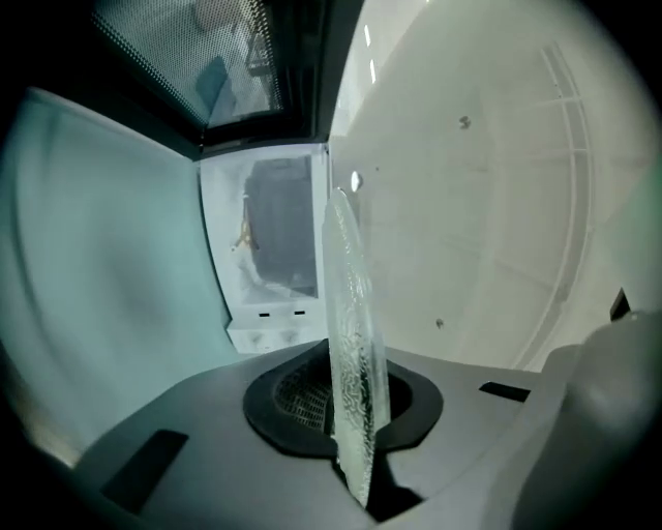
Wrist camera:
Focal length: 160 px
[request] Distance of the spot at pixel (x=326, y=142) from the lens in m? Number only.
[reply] 0.217
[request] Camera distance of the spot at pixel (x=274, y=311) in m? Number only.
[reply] 0.324
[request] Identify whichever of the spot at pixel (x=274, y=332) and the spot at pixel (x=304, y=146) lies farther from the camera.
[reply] spot at pixel (x=274, y=332)
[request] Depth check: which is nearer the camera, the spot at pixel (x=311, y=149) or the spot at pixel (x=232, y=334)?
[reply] spot at pixel (x=311, y=149)
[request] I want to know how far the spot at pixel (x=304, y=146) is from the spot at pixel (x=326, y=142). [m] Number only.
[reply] 0.036
